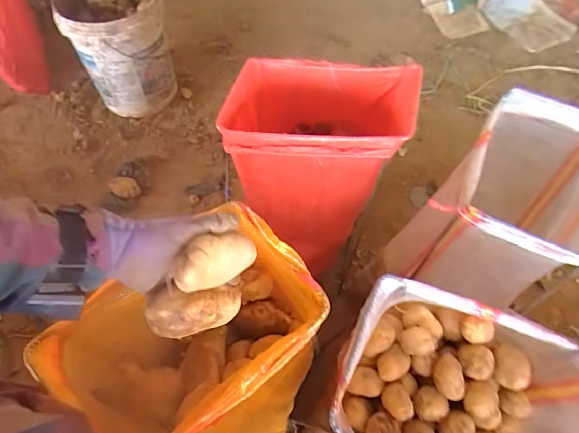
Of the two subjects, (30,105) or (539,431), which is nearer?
(539,431)

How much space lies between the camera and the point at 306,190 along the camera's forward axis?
2.514ft

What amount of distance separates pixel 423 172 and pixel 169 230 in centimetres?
111.4

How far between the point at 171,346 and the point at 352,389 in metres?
0.295

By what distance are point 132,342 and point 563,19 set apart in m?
1.984

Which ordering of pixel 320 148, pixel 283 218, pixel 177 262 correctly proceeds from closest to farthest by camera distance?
pixel 177 262 < pixel 320 148 < pixel 283 218

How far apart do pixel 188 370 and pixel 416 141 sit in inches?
42.45

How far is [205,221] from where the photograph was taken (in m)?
0.409

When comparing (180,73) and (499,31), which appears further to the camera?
(499,31)

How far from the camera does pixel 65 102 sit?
142.7 centimetres

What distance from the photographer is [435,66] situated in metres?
1.551

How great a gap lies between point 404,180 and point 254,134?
0.801 m

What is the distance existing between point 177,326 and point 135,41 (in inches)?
41.78

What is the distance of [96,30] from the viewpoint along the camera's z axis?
1.144 meters

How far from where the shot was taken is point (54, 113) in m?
1.410

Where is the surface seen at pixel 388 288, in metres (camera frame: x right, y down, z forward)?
(0.121, 0.088, 0.504)

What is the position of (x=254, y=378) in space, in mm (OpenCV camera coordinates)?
(-38, 177, 451)

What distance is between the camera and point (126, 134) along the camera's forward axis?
4.718 ft

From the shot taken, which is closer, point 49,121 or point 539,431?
point 539,431

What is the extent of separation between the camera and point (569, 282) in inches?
44.54

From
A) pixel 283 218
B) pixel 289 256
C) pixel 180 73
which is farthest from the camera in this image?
pixel 180 73

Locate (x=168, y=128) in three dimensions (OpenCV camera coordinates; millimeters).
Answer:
(-416, -302, 1416)

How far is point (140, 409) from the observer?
0.570 m
